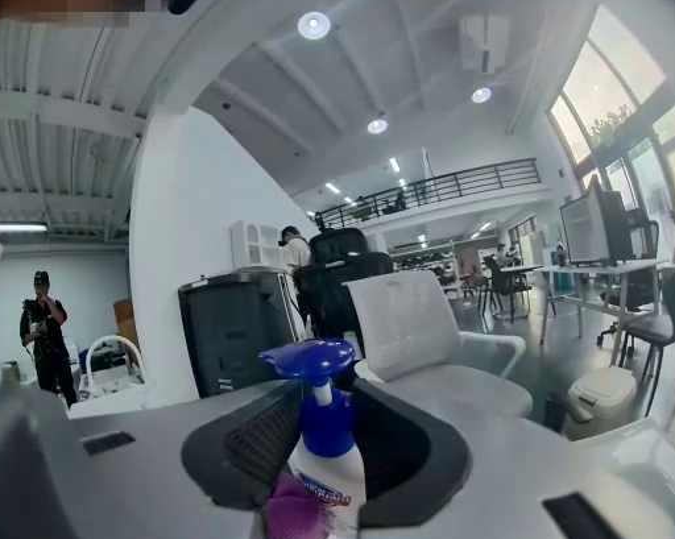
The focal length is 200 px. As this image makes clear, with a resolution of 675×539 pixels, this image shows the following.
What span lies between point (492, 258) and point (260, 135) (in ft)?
20.075

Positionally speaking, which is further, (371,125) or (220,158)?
(371,125)

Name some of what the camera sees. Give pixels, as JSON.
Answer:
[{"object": "soap dispenser", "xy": [327, 472]}]

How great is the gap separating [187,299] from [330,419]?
129.5 centimetres

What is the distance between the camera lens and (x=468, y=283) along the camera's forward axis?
4926 millimetres

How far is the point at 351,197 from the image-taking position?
6.855 meters

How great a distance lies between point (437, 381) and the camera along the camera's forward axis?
66.6 cm

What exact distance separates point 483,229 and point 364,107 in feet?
16.511

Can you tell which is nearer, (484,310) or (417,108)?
(484,310)

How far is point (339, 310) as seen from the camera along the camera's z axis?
1.004 meters

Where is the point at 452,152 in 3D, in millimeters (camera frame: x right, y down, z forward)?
(3266, -3341, 4862)

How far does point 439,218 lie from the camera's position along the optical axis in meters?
5.121

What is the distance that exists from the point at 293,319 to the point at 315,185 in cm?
605.1

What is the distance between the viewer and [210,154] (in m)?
2.198

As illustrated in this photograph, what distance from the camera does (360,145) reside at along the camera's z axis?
18.237 ft

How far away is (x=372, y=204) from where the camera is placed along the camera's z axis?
6.042m

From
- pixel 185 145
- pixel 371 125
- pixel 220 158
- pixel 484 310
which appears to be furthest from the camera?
pixel 371 125

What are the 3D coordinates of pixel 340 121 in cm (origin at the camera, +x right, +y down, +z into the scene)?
(13.4, -425.5, 508.8)
